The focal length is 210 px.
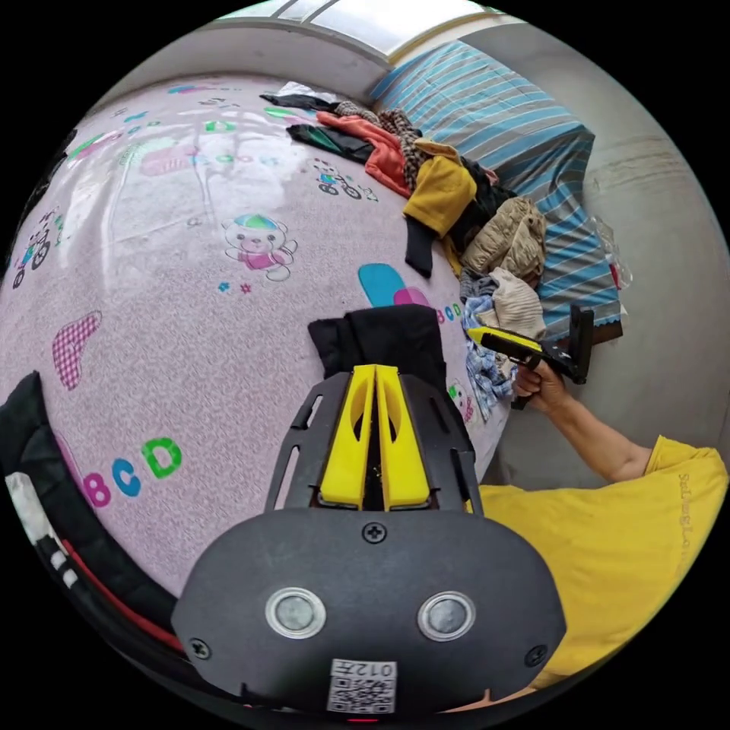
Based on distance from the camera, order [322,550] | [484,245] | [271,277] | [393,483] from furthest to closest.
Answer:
[484,245]
[271,277]
[393,483]
[322,550]

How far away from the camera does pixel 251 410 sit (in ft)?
0.649

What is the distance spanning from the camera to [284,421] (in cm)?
21.6

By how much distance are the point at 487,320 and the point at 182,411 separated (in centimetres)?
62.3

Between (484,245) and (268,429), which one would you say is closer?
(268,429)

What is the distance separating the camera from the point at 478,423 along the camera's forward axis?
45.2 cm

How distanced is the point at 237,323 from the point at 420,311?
0.233 m

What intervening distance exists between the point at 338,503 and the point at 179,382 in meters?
0.200

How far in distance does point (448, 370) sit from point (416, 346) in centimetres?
19.0

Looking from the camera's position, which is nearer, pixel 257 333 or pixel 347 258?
pixel 257 333

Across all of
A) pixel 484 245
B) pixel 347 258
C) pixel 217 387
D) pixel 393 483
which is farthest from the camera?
pixel 484 245

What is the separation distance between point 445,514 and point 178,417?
0.224 metres

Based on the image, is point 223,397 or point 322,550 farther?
point 223,397

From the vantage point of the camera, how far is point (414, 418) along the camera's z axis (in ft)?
0.290

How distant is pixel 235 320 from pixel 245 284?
49mm

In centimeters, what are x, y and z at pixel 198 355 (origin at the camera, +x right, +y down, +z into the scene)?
(-17.0, -1.7, 17.5)

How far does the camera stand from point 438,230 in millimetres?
473

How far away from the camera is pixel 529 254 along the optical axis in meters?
0.611

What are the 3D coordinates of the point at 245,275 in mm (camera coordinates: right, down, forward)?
(-147, -116, 218)

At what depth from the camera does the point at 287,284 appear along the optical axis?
249mm

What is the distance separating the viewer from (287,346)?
0.236 metres

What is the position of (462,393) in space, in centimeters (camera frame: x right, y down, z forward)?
(20.7, 4.7, 43.8)

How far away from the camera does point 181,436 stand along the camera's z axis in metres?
0.149
